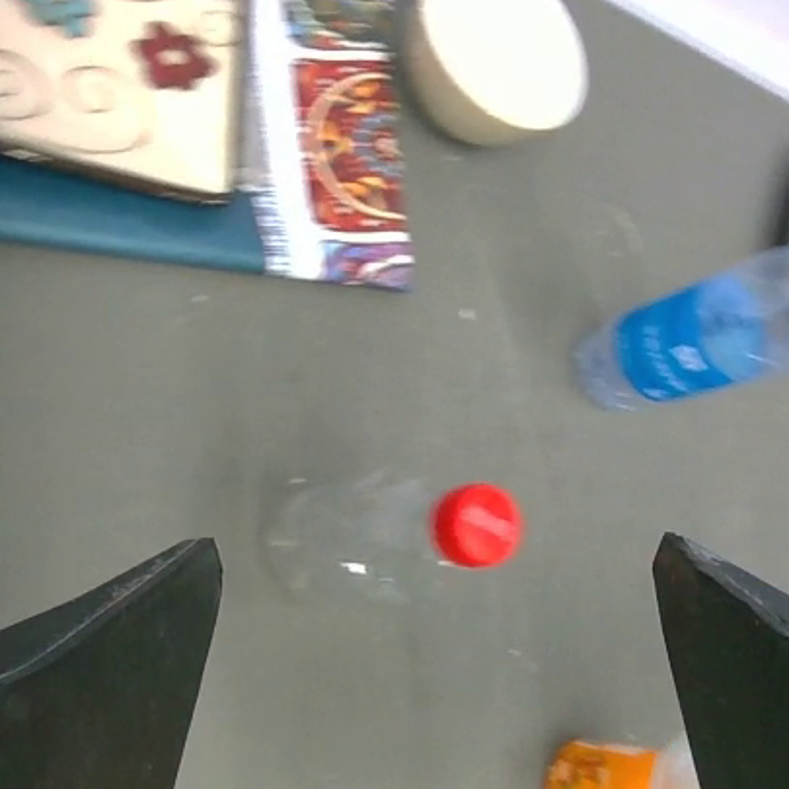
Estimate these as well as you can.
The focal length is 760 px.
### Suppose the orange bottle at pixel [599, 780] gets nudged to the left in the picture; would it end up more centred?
yes

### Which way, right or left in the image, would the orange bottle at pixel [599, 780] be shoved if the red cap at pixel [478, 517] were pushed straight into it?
right

